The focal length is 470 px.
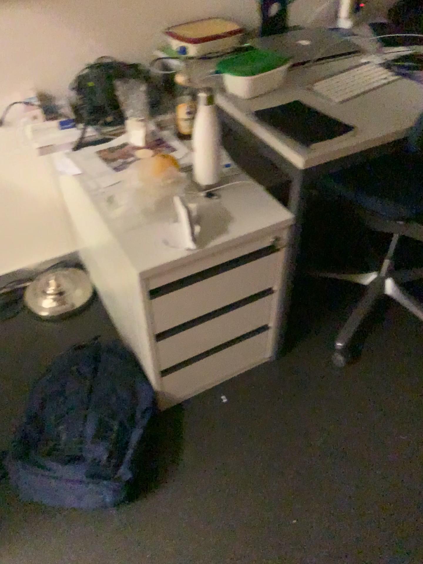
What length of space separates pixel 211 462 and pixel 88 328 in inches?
26.8

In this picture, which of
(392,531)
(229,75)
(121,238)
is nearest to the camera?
(121,238)

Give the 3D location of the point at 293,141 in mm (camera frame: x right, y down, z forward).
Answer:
(201, -329, 1148)

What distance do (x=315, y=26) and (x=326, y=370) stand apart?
126cm

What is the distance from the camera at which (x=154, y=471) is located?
4.36 ft

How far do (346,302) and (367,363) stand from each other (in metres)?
0.29

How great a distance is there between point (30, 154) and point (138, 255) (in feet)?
2.49

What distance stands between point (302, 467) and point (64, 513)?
66cm

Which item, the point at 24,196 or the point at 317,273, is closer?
the point at 24,196

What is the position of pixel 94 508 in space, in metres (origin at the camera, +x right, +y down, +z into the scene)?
(-0.31, 0.62, 1.25)

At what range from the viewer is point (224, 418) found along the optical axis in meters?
1.45

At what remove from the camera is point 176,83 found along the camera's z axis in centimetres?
153

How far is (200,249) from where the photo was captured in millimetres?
1093

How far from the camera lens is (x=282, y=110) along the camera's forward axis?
1315 millimetres

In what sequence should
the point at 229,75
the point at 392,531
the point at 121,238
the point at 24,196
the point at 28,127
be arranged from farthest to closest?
the point at 24,196
the point at 28,127
the point at 229,75
the point at 392,531
the point at 121,238

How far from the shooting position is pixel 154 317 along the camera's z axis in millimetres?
1174

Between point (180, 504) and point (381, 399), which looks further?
point (381, 399)

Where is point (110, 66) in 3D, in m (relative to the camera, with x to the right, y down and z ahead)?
(-0.32, -0.67, 1.51)

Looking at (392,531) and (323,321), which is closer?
(392,531)

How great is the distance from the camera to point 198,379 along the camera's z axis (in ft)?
4.72

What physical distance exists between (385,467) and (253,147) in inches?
54.0

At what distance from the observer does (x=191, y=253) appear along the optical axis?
1083 mm

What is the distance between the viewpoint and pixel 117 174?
130cm
